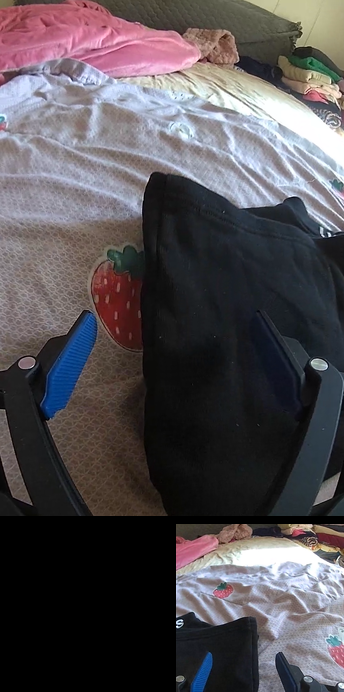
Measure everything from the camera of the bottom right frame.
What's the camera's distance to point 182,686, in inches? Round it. 2 in
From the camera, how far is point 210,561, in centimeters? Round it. 64 cm
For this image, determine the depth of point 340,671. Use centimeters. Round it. 14 cm
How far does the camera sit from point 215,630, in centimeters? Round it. 18 cm
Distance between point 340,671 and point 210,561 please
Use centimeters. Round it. 73 cm
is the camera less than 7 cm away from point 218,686 nope
